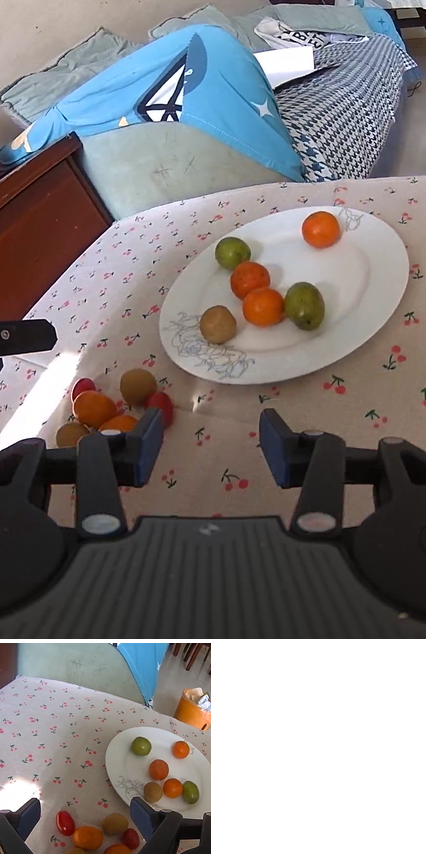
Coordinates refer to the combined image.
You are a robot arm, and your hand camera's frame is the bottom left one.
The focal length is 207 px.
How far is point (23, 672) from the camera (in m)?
0.47
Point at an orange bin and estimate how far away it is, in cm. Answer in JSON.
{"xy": [196, 715], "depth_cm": 75.5}
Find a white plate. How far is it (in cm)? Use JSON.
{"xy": [114, 754], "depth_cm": 31.9}
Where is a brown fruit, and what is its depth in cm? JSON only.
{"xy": [115, 823], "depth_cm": 22.4}
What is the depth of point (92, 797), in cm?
27.1
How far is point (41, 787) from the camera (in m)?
0.26
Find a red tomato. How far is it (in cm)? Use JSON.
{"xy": [65, 823], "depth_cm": 22.2}
